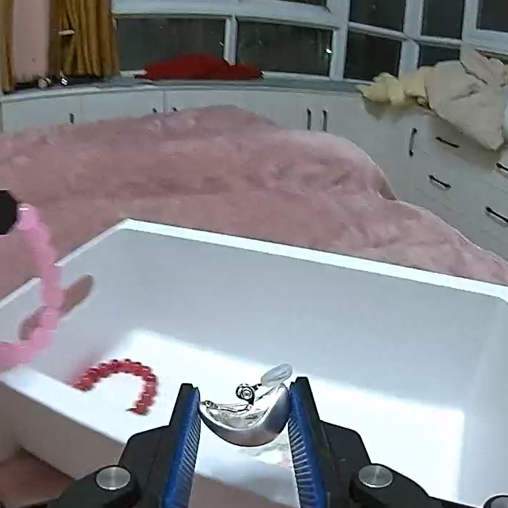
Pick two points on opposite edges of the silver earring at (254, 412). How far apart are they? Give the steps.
True size ≈ 2.3 cm
Edge pixels: (213, 432), (288, 397)
Size in the image = √((288 - 213)² + (432 - 397)²) = 83 px
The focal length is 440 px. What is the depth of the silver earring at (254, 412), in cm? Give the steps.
Depth = focal length × true size / size in the image = 440 × 2.3 / 83 = 12.2 cm
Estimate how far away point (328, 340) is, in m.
0.298
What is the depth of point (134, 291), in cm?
35.4
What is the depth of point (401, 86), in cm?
171.8
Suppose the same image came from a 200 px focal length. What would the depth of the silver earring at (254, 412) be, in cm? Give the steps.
Depth = focal length × true size / size in the image = 200 × 2.3 / 83 = 5.5 cm
